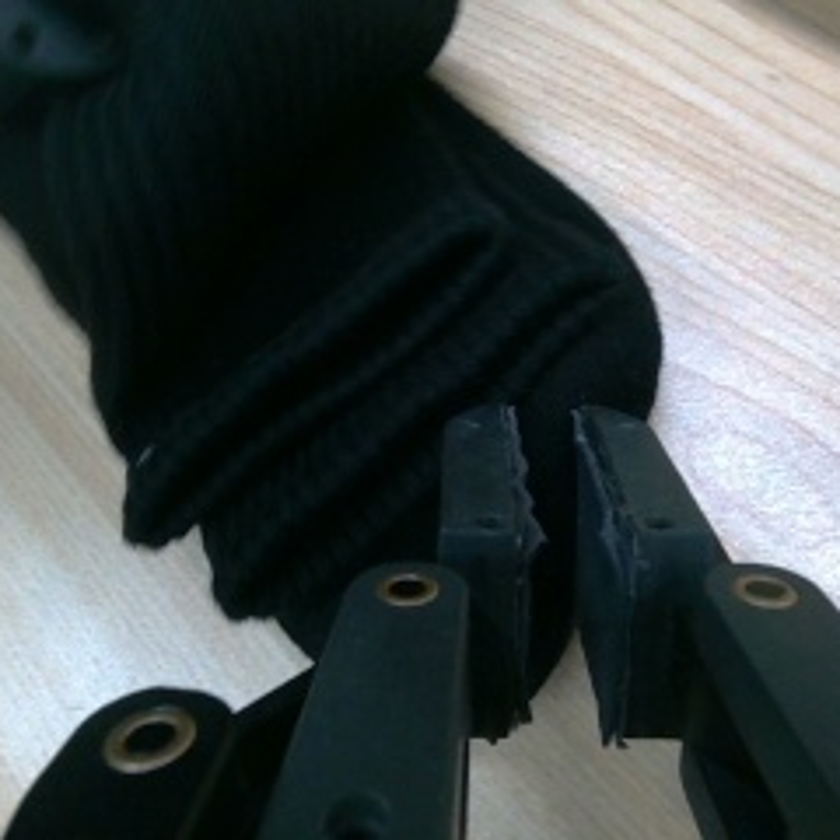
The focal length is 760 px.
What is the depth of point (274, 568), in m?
0.102
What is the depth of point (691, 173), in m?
0.132
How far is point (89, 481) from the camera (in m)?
0.144
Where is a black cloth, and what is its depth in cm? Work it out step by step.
Position in the image: (327, 271)
Edges: (110, 432), (605, 227)
Apparent span = sqrt((605 - 110)^2 + (432 - 227)^2) = 536 px
Real span ≈ 7.6 cm
Distance from the camera = focal length * real span / apparent span = 760 * 7.6 / 536 = 10.8 cm
